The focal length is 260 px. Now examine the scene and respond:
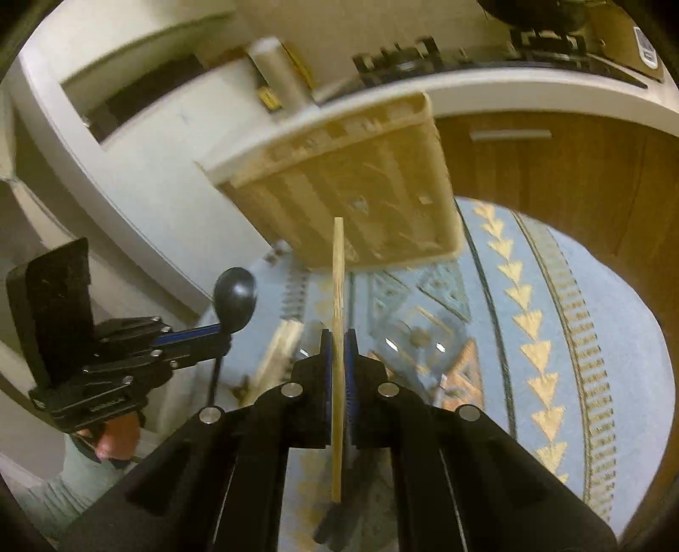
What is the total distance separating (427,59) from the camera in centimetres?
42.1

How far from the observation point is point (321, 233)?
0.829ft

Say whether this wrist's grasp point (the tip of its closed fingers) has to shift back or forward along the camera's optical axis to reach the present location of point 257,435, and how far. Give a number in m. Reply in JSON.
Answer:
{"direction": "back", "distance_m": 0.070}

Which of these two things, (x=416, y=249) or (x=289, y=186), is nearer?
(x=289, y=186)

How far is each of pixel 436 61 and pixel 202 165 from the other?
62.7 cm

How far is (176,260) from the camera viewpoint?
0.554 m

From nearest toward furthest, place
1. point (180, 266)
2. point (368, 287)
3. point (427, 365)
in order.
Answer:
point (427, 365) < point (368, 287) < point (180, 266)

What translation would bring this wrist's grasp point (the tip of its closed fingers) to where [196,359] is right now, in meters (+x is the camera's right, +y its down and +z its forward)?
(-0.093, 0.017, 0.017)

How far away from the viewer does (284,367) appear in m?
0.259

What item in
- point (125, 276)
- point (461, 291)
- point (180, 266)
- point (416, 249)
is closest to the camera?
point (461, 291)

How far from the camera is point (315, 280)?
31.7 centimetres

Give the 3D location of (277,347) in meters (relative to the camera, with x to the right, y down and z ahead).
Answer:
(-0.067, 0.079, 0.279)

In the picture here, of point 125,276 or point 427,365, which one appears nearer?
point 427,365

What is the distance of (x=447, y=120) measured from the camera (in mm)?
328

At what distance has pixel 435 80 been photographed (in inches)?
11.82

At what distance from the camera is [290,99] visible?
18.24 inches

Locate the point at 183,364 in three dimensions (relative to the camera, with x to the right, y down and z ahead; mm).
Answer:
(-99, 57, 140)

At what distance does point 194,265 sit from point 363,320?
0.531 metres

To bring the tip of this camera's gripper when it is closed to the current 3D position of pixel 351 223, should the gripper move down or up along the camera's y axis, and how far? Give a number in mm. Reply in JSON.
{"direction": "up", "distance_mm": 84}

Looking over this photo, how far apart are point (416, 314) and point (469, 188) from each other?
32.2 centimetres

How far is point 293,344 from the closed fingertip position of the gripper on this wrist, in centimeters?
15.5

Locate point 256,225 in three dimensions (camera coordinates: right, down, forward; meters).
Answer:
(-0.249, -0.156, 0.759)

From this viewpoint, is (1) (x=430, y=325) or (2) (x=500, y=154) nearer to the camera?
(1) (x=430, y=325)

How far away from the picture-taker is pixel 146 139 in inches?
17.50

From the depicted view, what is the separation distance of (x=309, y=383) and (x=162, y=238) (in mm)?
608

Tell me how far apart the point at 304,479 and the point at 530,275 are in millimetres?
269

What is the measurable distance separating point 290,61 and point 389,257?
485mm
